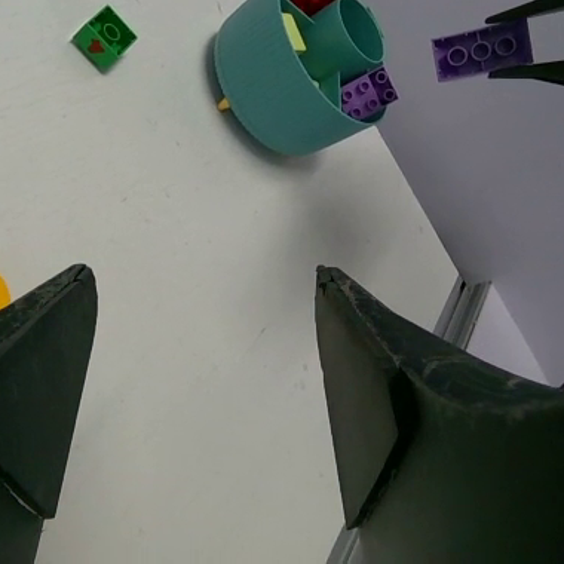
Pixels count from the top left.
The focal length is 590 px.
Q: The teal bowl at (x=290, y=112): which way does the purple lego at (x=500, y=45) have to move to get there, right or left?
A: left
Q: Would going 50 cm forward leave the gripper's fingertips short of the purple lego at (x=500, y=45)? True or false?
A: false
